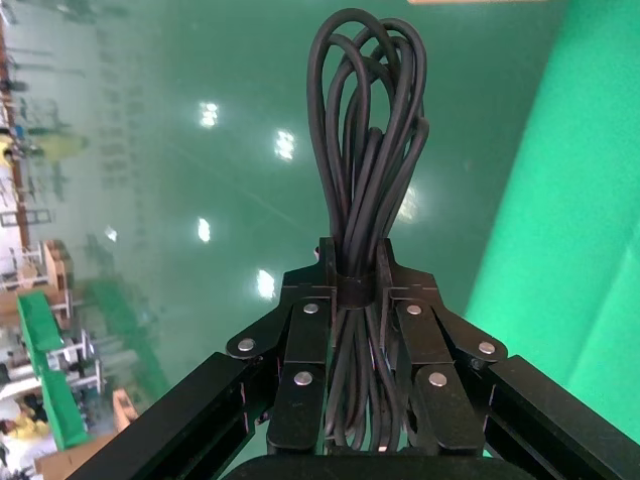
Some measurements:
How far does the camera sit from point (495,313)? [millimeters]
446 millimeters

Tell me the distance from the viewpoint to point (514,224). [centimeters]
41.6 centimeters

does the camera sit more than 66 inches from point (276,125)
no

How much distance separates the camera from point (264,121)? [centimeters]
69.8 centimeters

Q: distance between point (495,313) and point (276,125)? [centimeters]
42.1 centimeters

